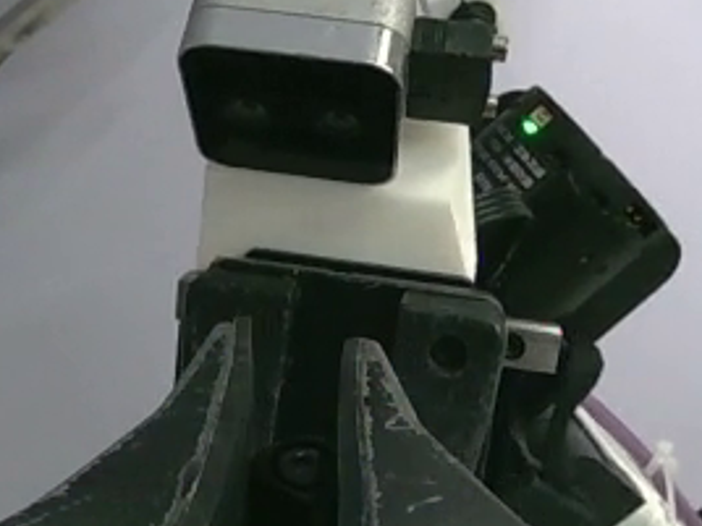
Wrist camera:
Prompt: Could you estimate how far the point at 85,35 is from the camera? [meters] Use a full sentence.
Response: Measured from the camera, the point at 85,35 is 0.747 m away.

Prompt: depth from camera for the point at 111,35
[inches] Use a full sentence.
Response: The distance between the lens and the point at 111,35 is 29.4 in.

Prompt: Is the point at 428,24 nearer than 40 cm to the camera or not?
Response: yes

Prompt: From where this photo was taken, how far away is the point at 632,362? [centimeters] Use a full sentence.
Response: The point at 632,362 appears at a camera distance of 75.1 cm.

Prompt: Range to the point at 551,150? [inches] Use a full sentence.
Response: From the viewpoint of this photo, the point at 551,150 is 10.6 in away.

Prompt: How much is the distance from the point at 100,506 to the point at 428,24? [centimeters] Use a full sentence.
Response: The direct distance between the point at 100,506 and the point at 428,24 works out to 13.5 cm.

